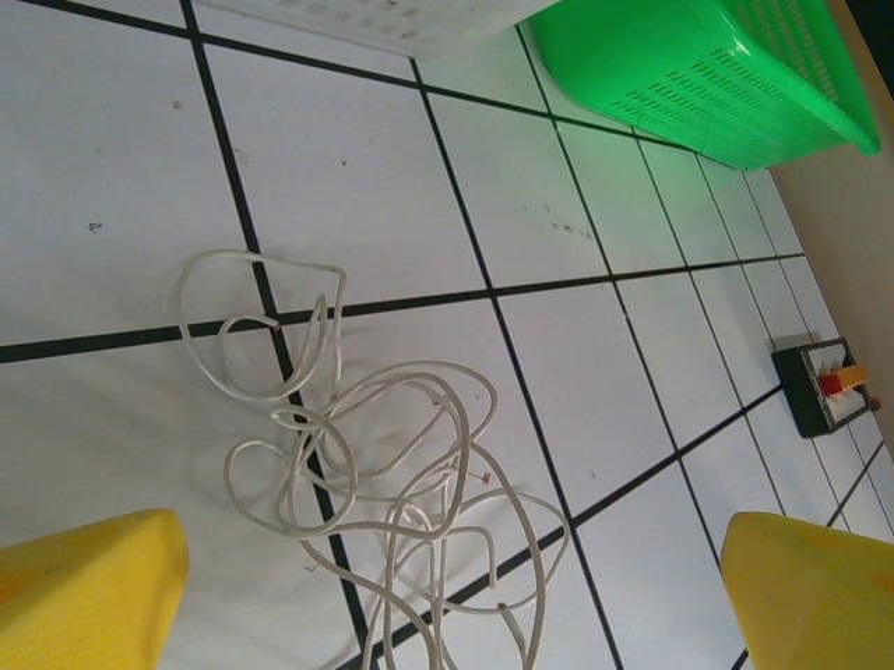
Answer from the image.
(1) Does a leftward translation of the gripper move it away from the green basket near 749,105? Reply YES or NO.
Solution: YES
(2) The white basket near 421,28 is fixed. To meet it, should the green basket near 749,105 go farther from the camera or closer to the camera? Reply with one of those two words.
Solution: closer
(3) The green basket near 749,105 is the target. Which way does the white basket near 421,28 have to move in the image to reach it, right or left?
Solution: right
